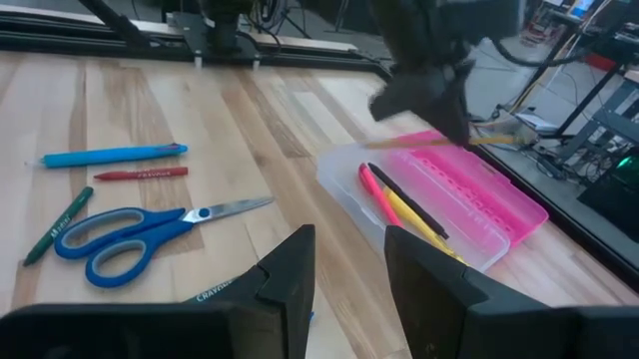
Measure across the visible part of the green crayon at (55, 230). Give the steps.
True size ≈ 8.3 cm
Edges: (26, 265), (91, 188)
Size in pixels = √((91 − 26)² + (265 − 188)²) = 101 px
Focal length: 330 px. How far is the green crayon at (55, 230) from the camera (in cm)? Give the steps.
Depth = focal length × true size / size in pixels = 330 × 8.3 / 101 = 27.1 cm
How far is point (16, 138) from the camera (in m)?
0.34
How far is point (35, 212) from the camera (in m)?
0.28
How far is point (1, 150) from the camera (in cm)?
32.1
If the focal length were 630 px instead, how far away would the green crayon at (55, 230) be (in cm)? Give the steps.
Depth = focal length × true size / size in pixels = 630 × 8.3 / 101 = 51.8 cm
